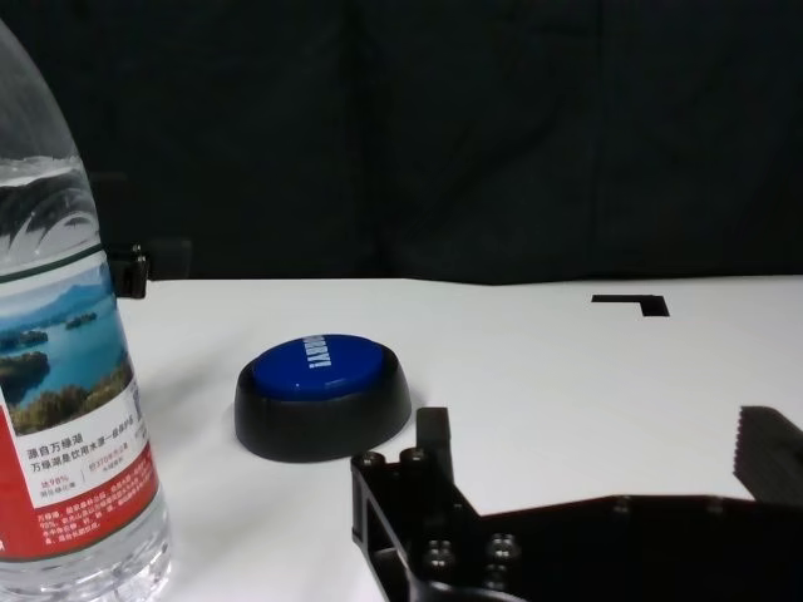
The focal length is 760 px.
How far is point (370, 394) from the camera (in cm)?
35.2
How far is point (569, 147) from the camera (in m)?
0.52
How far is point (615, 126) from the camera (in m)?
0.51
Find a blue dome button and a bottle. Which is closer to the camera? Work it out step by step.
Blue dome button: at (321, 366), depth ~ 35.6 cm
Bottle: at (84, 532), depth ~ 23.8 cm
Compare the depths: 23.8 < 35.6
Closer: bottle
